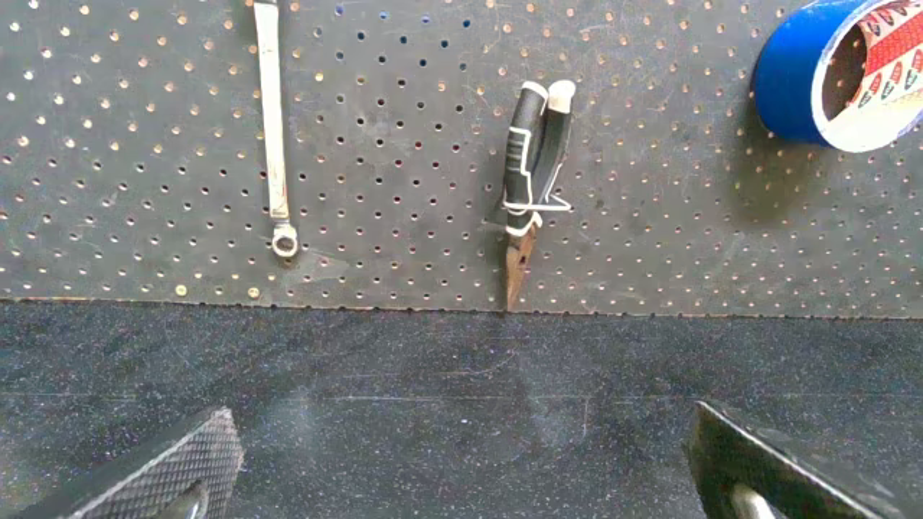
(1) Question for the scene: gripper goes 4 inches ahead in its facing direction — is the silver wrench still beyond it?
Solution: yes
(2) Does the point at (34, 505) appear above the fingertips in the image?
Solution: no
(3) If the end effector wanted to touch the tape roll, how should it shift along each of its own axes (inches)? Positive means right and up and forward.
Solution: [+10.0, +1.1, +11.3]
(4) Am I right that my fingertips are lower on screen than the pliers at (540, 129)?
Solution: yes
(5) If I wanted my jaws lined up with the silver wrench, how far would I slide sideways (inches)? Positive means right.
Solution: -5.2
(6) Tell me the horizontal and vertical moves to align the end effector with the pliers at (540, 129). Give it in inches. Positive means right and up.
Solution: [+1.7, +0.5]
